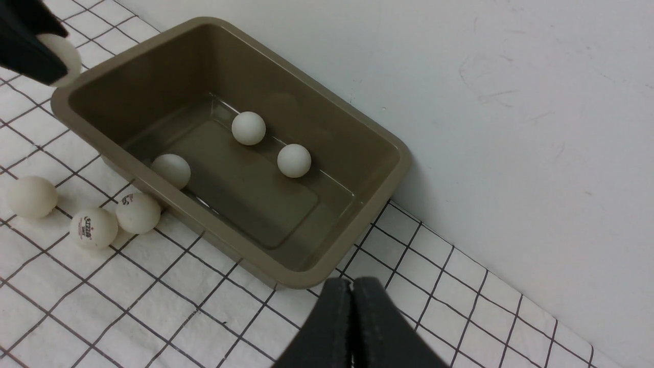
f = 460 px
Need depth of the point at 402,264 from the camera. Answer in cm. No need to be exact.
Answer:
around 53 cm
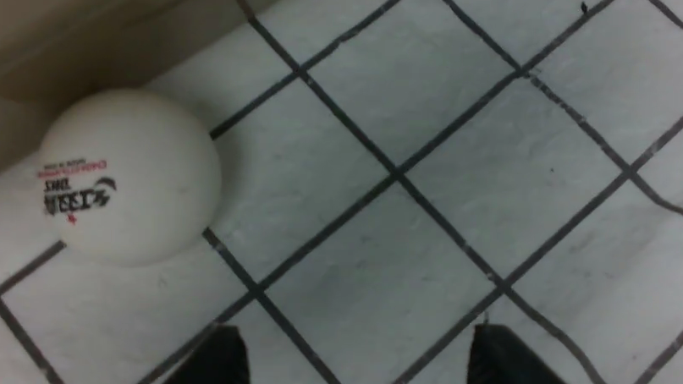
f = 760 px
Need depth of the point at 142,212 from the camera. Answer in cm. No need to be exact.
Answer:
around 16 cm
